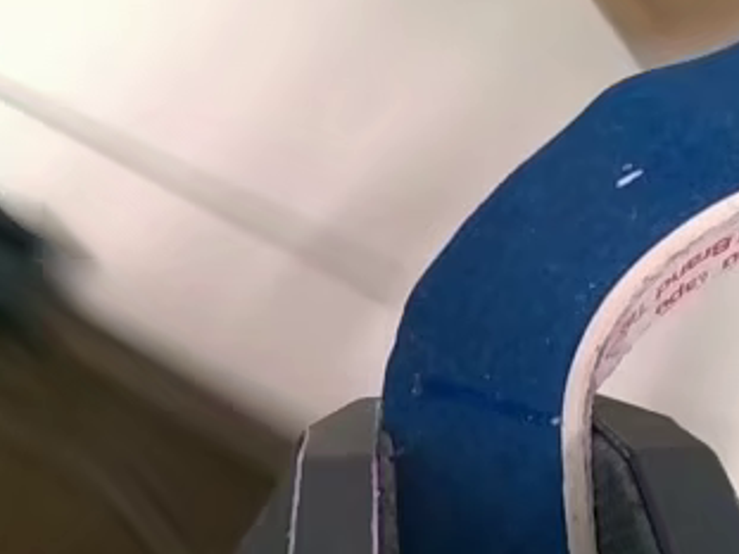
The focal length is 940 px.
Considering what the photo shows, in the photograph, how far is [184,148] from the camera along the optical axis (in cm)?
23.2

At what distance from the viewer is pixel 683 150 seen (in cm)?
9.7

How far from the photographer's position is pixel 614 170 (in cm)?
9.8

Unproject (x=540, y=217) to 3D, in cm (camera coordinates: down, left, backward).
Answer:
(-0.6, -1.7, -9.6)

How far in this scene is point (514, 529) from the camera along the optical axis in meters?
0.076

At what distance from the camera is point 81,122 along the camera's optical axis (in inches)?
9.01

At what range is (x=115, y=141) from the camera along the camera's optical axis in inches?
8.97

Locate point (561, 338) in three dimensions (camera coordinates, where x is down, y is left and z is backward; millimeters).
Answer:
(6, -18, -87)

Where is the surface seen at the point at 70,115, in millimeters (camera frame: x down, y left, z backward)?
(-39, 73, -229)

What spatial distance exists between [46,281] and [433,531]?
0.146m

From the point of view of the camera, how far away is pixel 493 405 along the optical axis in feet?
0.275

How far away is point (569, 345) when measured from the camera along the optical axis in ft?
0.285

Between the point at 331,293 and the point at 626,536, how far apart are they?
5.91 inches

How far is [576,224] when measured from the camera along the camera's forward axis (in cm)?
9.5
